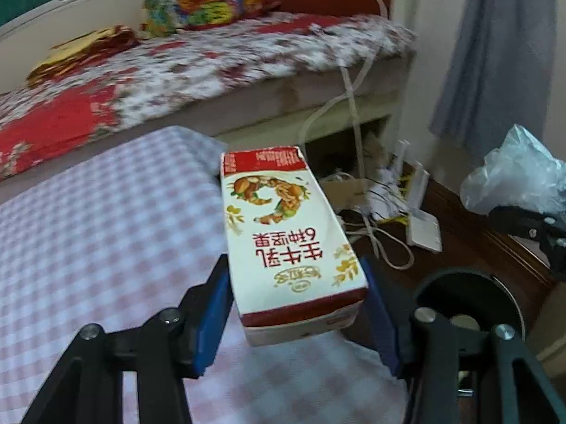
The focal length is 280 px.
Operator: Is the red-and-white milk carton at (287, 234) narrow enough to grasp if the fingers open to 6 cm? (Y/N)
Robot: Y
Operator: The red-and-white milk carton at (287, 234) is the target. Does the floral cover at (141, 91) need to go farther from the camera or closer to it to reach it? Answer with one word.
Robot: closer
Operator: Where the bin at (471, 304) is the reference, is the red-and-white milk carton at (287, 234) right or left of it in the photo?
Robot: left
